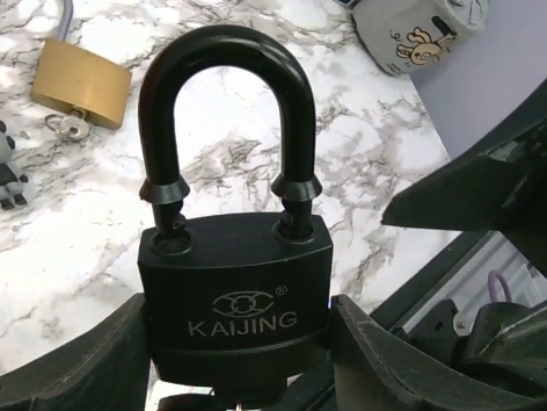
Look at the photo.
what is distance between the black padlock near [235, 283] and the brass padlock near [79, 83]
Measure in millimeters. That's roughly 290 millimeters.
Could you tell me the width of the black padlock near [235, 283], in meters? It's about 0.041 meters across.
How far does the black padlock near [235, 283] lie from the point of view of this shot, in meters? Roughly 0.119 meters.
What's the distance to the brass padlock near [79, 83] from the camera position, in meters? It's roughly 0.340 meters from the lens.
